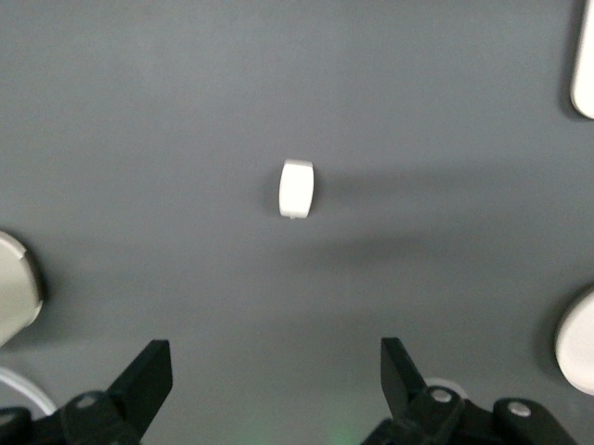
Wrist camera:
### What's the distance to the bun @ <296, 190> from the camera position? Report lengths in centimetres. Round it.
41

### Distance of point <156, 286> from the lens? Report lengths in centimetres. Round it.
48

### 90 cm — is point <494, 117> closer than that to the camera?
Yep.

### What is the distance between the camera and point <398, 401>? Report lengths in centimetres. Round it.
12

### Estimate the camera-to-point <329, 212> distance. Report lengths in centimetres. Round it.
46

